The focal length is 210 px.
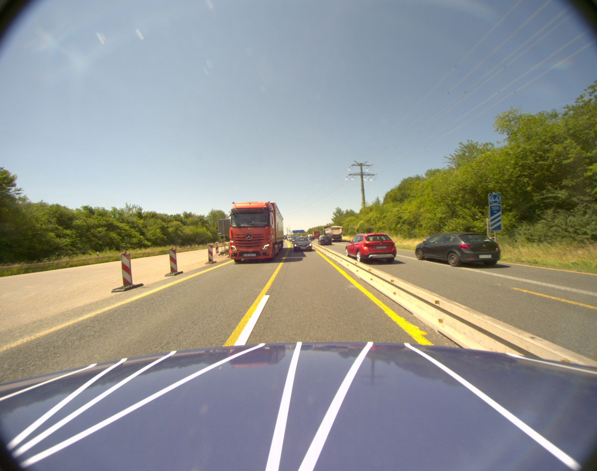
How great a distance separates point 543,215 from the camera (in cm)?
1185

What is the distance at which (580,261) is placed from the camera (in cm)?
894

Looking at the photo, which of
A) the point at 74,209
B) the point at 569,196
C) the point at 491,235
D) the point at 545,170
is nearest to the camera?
the point at 569,196

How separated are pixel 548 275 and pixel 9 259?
38325 millimetres

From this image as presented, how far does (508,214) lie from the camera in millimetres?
13239

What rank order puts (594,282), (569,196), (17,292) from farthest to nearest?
1. (569,196)
2. (17,292)
3. (594,282)

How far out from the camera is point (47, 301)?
6.57 metres

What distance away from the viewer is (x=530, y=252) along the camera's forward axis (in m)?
6.46

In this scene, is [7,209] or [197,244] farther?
[197,244]

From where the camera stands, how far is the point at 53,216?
2590cm

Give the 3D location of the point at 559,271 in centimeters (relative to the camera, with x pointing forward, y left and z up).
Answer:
(781, -968, -127)

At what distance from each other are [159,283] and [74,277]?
375 inches

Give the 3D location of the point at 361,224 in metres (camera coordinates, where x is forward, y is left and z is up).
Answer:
(44.21, -13.12, 2.75)

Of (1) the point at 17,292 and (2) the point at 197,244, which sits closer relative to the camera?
(1) the point at 17,292

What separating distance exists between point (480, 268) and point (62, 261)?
33.1m

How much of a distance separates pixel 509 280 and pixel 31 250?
124 feet

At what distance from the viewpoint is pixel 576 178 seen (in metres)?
10.3

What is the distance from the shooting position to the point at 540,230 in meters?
11.5

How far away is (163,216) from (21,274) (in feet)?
101

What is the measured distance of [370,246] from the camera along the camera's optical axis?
9946mm

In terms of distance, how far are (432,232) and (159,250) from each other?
131 ft

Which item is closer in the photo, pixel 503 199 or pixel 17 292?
pixel 17 292

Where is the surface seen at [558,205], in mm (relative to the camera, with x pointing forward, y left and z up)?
(10953, -13539, 1716)
